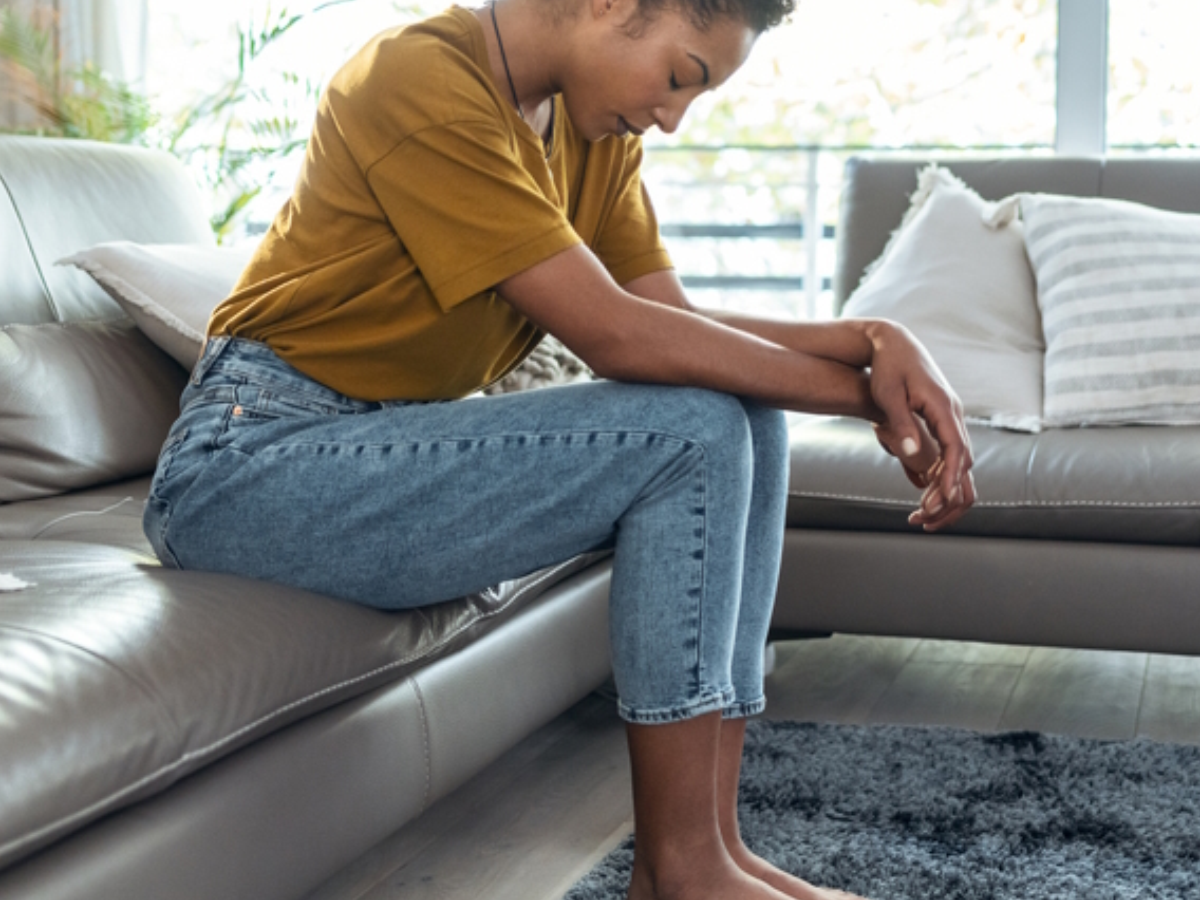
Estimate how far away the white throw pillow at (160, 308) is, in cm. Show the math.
Endpoints: (57, 262), (248, 262)
Real span: about 25.3 cm
Span in the image = 248 - 57 = 191 px
Focal length: about 1590 px
Distance = focal length * real span / span in the image = 1590 * 25.3 / 191 = 210.6 cm
